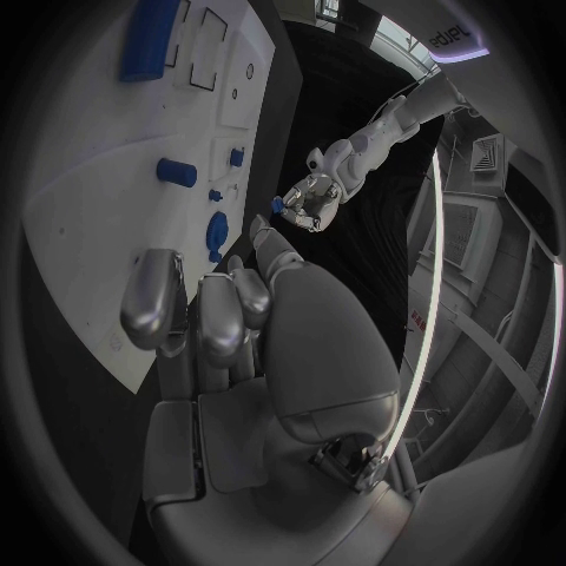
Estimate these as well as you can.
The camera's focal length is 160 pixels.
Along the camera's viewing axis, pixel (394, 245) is 114.9 cm out.
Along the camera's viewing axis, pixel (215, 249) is 27.4 cm out.
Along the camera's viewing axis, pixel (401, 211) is 125.9 cm out.
